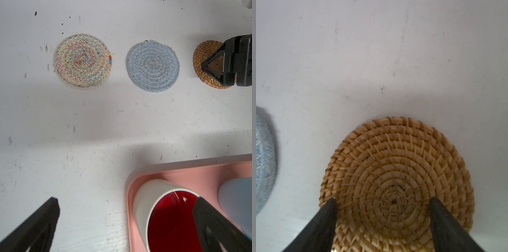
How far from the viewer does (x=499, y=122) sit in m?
0.101

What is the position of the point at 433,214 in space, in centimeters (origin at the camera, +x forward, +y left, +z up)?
(8.7, -3.2, -5.1)

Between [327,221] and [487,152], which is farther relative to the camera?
[487,152]

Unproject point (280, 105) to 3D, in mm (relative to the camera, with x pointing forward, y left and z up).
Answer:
(104, 74, 14)

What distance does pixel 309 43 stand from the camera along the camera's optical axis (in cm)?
10.4

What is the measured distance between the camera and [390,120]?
9.8 cm

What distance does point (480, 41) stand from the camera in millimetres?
102

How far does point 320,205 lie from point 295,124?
0.056m

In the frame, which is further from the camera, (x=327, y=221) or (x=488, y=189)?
(x=488, y=189)

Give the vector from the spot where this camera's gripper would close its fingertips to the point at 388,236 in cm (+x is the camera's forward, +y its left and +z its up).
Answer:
(-0.3, -0.3, -1.8)

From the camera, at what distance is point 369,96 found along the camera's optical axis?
4.06 inches

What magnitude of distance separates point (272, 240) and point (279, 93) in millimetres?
100

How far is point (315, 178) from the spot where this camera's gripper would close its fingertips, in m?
0.052

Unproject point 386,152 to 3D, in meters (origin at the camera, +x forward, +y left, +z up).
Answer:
(0.096, -0.003, -0.016)

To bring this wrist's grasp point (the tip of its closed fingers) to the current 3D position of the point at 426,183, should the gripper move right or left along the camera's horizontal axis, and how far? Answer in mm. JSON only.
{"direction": "right", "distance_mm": 29}

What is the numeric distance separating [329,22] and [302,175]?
107 millimetres

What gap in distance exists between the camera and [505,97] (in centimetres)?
10.1

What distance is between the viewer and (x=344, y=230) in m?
0.093

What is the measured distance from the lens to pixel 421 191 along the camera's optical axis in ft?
0.311

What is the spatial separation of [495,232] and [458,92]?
9.6 cm

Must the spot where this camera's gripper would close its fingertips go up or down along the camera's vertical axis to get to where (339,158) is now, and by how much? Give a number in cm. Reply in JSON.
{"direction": "up", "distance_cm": 2.9}

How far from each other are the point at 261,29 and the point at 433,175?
0.521 ft

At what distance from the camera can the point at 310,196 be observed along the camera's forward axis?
0.103 m

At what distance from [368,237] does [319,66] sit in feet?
0.378
